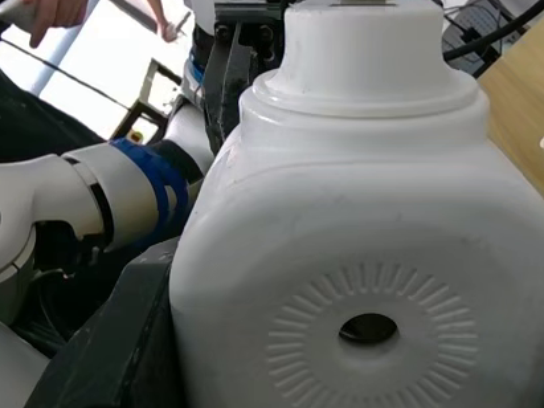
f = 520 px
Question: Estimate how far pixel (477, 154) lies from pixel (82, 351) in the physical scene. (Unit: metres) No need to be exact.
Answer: approx. 0.06 m

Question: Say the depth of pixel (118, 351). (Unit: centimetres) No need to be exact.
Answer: approx. 6 cm

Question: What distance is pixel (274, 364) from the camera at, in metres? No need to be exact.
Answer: approx. 0.08 m

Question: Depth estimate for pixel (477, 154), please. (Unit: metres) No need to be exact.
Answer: approx. 0.07 m

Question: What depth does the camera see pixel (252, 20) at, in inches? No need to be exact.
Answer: approx. 8 in

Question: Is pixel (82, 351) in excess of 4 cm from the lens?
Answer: yes

